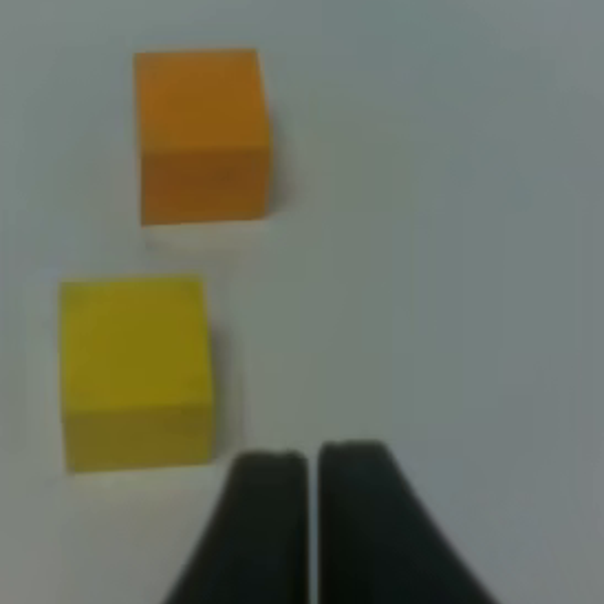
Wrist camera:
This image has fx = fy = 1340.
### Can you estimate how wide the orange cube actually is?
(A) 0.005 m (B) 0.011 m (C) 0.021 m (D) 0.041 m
D

